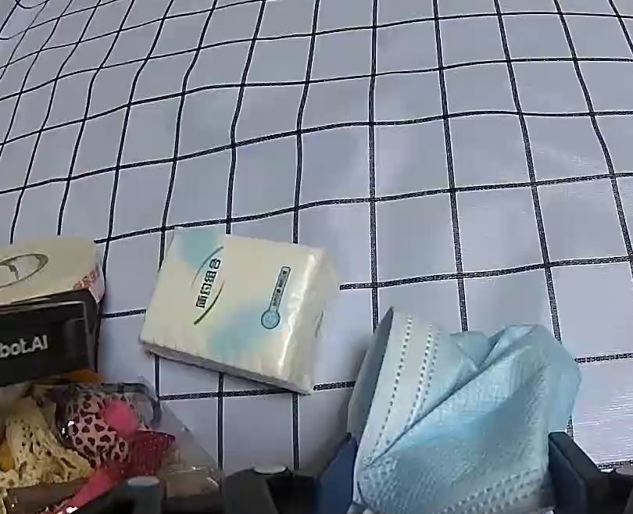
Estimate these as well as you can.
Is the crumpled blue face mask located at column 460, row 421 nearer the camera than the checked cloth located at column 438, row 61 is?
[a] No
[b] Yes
b

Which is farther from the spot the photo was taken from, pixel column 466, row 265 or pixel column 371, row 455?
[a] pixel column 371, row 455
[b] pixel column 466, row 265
b

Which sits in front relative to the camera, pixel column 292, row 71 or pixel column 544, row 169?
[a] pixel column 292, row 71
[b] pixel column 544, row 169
b

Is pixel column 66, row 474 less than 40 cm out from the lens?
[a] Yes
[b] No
a

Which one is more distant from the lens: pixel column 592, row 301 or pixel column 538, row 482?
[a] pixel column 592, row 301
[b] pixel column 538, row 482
a

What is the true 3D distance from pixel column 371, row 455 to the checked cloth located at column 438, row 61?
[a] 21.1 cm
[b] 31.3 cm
a

